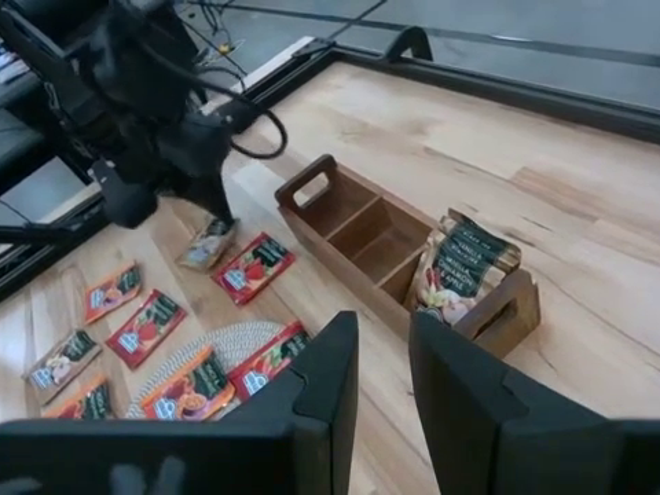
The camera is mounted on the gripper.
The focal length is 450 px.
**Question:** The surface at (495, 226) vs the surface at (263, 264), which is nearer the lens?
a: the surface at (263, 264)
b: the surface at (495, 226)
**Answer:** b

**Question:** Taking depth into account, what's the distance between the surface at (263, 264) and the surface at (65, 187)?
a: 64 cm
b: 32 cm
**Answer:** a

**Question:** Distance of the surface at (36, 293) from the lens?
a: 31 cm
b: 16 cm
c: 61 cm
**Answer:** c

